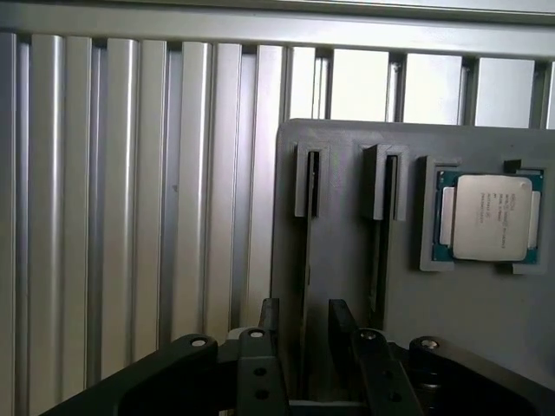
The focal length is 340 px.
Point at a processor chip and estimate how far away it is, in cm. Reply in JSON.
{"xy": [492, 203], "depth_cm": 16.5}
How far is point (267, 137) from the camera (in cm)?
18.4
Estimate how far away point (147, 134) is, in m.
0.184
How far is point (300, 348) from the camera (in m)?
0.179
